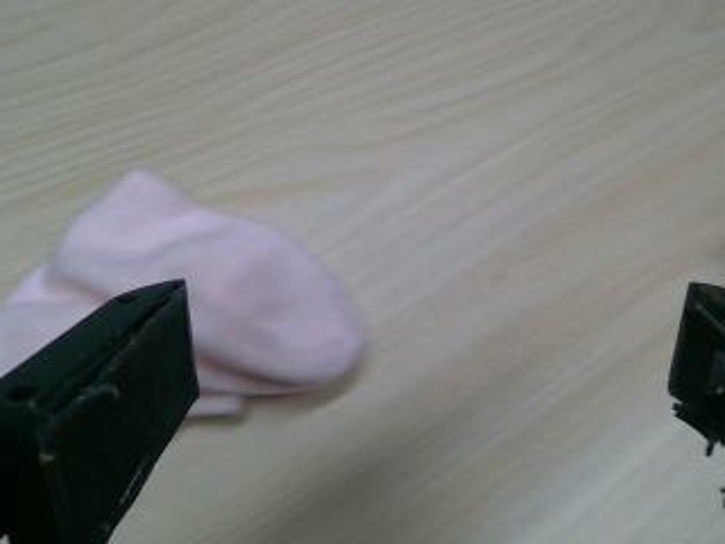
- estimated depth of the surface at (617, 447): 148mm
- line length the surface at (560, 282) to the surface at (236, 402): 117mm
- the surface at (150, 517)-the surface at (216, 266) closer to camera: the surface at (150, 517)
